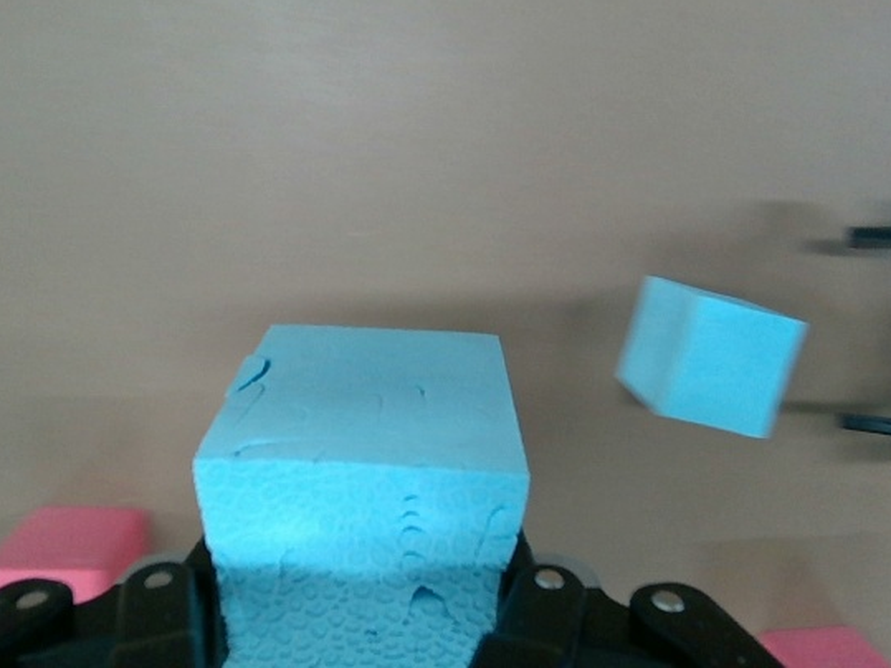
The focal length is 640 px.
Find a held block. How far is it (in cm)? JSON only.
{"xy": [357, 452], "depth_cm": 11.3}
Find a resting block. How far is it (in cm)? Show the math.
Location: (709, 356)
Endpoints: (628, 335), (787, 384)
Span in pixels = sqrt((787 - 628)**2 + (384 - 335)**2) = 166 px
True span ~ 8.4 cm
Depth = focal length * true span / span in pixels = 640 * 8.4 / 166 = 32.4 cm
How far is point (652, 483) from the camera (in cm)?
38.4
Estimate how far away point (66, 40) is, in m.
0.32
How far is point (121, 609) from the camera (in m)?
0.10
